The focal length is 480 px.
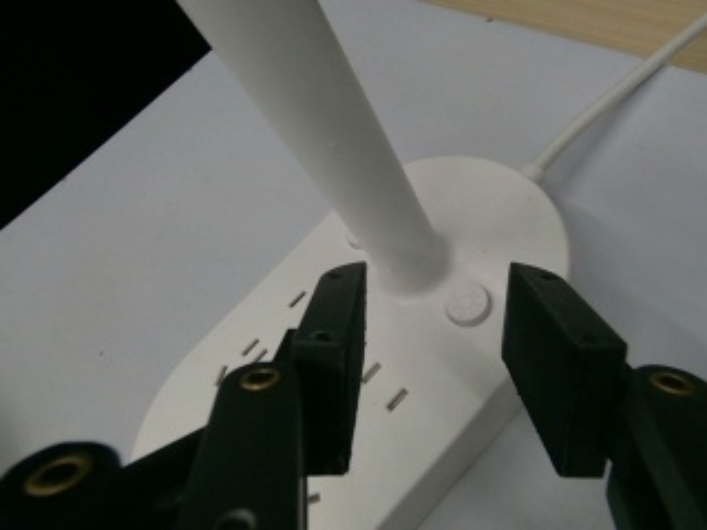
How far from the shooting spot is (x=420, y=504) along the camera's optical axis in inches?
5.57

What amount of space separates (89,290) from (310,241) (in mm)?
175

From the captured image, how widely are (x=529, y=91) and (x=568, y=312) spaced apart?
18.5 centimetres

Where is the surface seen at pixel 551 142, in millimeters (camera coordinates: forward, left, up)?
(193, -82, 51)

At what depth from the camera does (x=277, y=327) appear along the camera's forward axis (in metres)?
0.180

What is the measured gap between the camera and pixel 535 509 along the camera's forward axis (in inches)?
5.50

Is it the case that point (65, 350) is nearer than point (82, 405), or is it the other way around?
point (82, 405)

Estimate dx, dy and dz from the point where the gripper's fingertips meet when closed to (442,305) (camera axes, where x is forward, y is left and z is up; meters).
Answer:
(0.043, -0.012, -0.007)

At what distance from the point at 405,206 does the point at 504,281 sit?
0.042m

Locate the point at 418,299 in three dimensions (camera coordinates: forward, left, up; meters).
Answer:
(0.159, -0.022, -0.011)

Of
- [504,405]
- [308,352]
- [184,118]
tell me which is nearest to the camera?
[308,352]

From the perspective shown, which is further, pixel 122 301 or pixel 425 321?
pixel 122 301

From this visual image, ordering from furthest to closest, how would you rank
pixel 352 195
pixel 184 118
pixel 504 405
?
pixel 184 118, pixel 504 405, pixel 352 195

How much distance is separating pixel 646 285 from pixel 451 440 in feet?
0.290

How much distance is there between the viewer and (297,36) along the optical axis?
9.1cm

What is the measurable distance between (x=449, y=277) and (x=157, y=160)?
262 mm

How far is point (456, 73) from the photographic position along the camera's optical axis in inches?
10.17

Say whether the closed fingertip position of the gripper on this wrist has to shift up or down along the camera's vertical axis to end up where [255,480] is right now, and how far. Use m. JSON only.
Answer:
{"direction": "down", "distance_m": 0.017}

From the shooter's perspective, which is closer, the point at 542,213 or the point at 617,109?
the point at 542,213

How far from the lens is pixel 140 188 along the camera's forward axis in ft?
1.099

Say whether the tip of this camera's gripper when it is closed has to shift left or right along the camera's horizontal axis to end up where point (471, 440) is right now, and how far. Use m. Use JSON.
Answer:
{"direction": "right", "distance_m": 0.018}

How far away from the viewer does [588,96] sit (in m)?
0.212

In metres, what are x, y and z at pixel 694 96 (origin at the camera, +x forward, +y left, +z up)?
(0.187, -0.141, 0.070)

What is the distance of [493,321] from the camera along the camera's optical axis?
14.4 centimetres

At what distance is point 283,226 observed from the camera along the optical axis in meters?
0.252

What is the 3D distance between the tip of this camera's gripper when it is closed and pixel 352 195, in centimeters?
3.2

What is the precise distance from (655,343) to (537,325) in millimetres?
93
